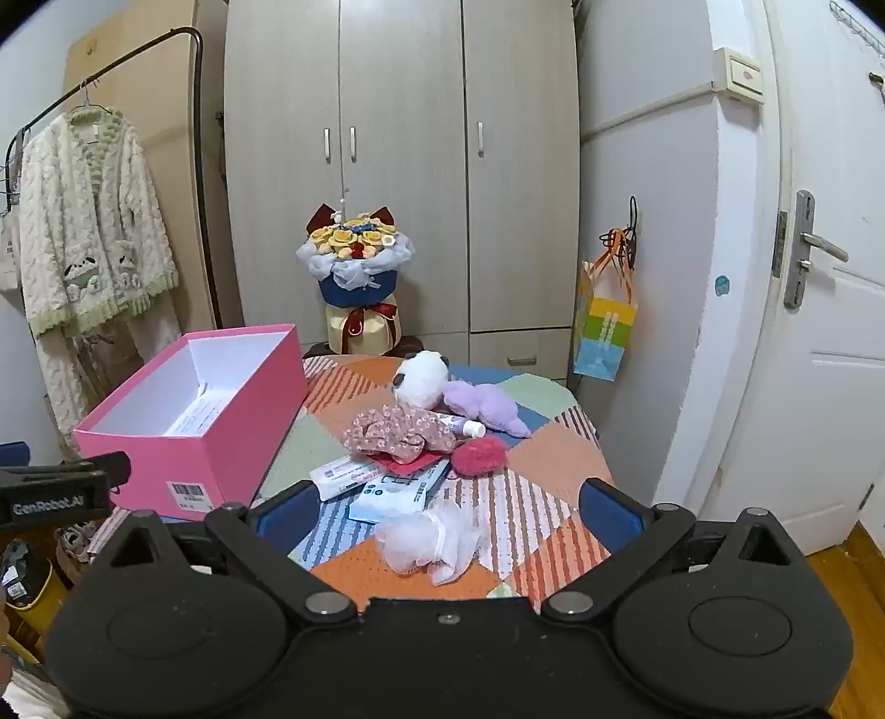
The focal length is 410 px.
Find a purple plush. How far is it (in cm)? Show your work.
Pixel: (487, 402)
Edges: (445, 386), (518, 417)
Span in the image = sqrt((518 - 445)^2 + (417 - 386)^2) = 79 px
Actual span: about 10.1 cm
Depth = focal length * actual span / span in the image = 410 * 10.1 / 79 = 52.4 cm
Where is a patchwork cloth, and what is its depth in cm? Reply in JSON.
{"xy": [536, 547], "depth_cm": 35.2}
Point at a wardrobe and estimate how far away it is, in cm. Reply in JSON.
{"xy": [437, 110], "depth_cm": 96.2}
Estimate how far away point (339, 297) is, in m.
0.94
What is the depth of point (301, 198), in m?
1.03
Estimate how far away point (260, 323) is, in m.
1.18
